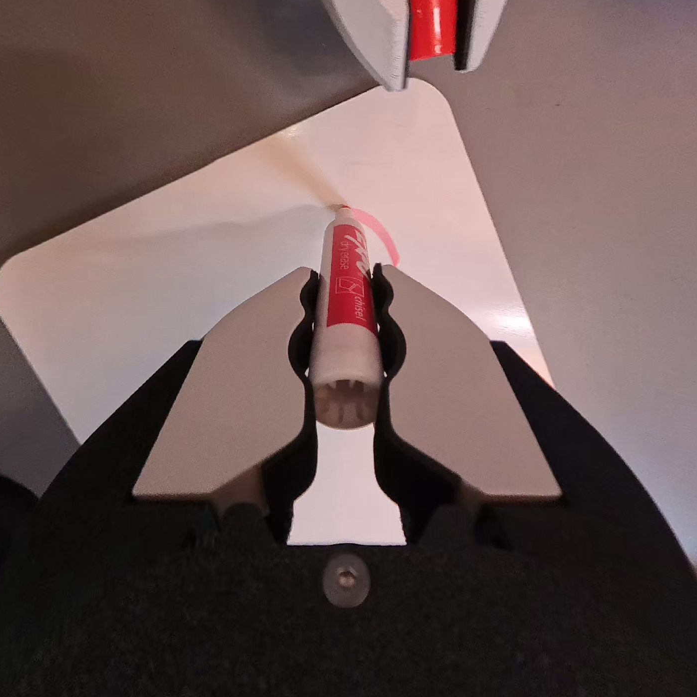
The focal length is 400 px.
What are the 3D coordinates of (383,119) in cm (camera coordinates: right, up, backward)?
(1.6, 10.7, -17.3)

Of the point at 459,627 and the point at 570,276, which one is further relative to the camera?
the point at 570,276

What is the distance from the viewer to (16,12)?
0.503ft

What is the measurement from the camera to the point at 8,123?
16.6 centimetres

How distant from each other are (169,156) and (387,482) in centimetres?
17.2

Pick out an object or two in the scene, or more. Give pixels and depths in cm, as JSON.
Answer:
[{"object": "short red stroke", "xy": [379, 232], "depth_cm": 18.8}]

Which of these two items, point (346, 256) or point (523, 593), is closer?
point (523, 593)

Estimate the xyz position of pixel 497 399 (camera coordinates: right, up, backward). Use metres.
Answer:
(0.029, -0.009, -0.081)

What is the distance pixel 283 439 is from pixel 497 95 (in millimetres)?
185

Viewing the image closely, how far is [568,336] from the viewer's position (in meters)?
0.209

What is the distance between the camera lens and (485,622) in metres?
0.051

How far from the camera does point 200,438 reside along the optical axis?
0.244 ft

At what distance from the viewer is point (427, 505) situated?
75 millimetres

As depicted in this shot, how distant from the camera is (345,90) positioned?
169mm

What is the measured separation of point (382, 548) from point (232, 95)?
0.616 feet

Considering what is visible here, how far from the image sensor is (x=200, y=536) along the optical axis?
2.54 inches

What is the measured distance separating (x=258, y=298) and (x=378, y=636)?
0.262 feet
